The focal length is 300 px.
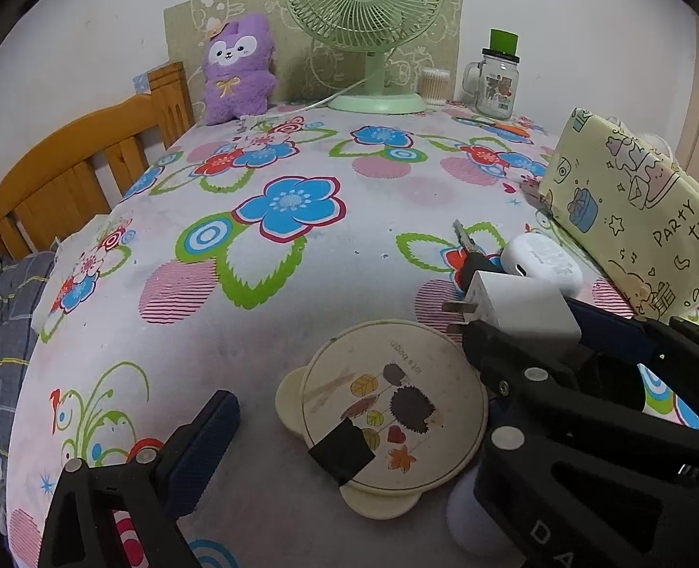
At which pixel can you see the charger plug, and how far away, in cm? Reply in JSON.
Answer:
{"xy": [527, 304], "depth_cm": 11.0}

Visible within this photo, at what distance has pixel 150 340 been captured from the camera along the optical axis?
0.438 ft

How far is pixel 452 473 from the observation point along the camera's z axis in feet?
0.274

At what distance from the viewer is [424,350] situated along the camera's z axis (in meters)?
0.119

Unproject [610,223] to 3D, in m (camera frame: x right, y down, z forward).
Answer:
(0.179, -0.047, 0.145)

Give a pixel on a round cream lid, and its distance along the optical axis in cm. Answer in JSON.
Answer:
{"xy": [390, 406], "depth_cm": 10.2}

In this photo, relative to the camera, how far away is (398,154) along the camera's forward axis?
0.285 m

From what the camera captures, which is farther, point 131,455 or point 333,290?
point 333,290

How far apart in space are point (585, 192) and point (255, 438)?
0.255m

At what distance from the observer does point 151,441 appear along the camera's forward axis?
9.6 centimetres

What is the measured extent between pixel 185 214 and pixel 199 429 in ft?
0.647

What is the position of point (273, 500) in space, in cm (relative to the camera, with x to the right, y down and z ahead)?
(-2.8, 7.6, 8.4)

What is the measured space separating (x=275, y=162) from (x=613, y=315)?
0.297m

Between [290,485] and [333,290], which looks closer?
[290,485]

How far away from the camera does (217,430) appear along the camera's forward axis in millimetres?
88

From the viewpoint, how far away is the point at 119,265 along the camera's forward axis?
18.1cm

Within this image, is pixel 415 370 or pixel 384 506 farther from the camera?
pixel 415 370

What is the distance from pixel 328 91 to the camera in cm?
51.7

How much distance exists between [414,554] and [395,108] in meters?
0.510
